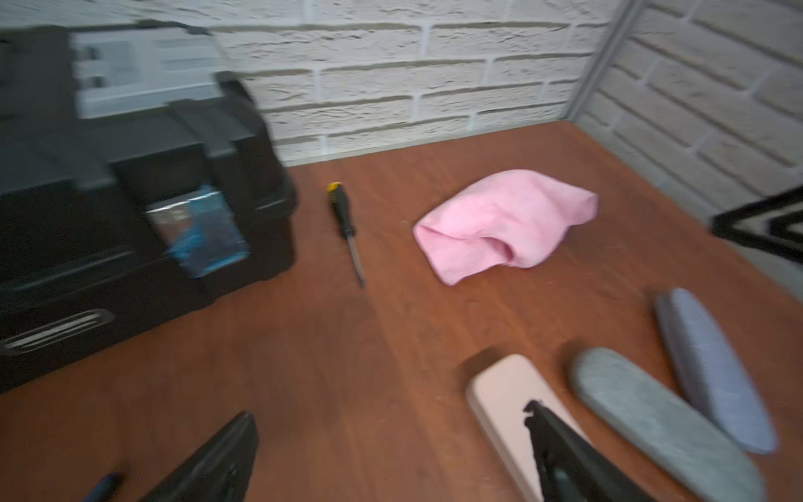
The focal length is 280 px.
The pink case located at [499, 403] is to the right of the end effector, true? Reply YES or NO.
YES

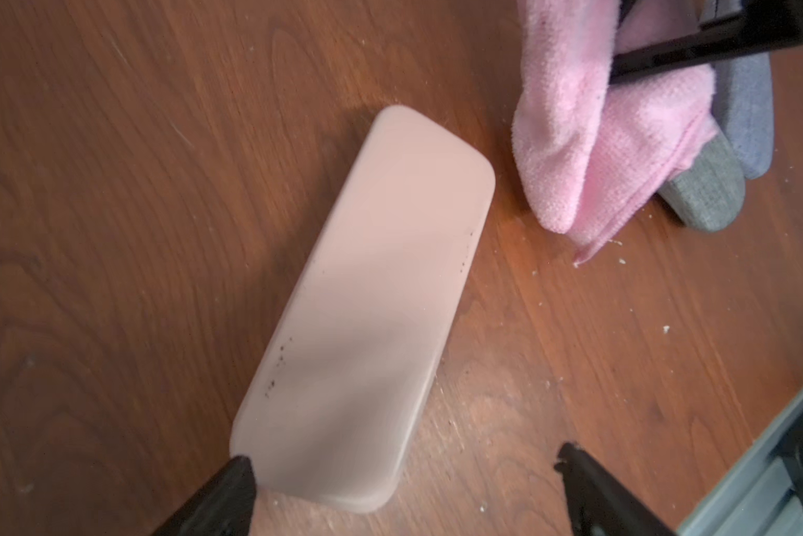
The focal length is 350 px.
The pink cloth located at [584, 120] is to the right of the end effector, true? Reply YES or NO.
YES

